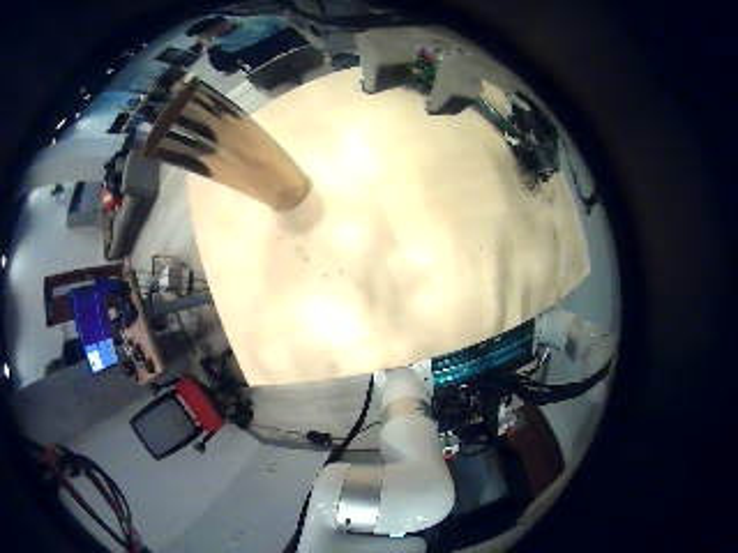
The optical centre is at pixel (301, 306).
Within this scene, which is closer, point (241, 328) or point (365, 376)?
point (241, 328)

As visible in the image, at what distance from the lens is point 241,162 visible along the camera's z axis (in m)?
0.165

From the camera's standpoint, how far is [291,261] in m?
0.360

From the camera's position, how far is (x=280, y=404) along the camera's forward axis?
143.1 centimetres

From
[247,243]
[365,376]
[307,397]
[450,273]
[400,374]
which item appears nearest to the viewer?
[450,273]

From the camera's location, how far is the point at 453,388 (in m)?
0.324

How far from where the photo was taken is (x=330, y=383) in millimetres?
1210

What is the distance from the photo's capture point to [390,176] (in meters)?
0.252

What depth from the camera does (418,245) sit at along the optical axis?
0.865 ft

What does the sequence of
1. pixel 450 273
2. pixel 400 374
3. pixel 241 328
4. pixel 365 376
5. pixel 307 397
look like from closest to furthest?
1. pixel 450 273
2. pixel 400 374
3. pixel 241 328
4. pixel 365 376
5. pixel 307 397

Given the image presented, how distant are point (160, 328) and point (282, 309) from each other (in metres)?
2.202

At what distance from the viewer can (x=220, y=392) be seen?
5.091ft

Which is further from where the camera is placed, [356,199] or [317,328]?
[317,328]

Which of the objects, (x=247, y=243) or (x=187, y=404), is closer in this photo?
(x=247, y=243)

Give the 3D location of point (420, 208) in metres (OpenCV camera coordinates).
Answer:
(0.209, -0.177, 0.247)

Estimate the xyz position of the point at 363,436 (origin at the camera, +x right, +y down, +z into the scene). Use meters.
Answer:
(0.490, 1.100, 1.191)

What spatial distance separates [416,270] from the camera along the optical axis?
0.274m

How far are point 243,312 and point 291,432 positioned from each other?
5.257 ft

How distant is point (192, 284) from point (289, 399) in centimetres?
145.6

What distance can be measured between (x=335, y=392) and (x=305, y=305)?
1.097 m

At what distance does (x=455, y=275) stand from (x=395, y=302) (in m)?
0.127

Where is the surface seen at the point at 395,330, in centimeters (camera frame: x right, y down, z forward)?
(17.5, 4.7, 30.8)

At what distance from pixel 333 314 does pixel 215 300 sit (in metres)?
0.341
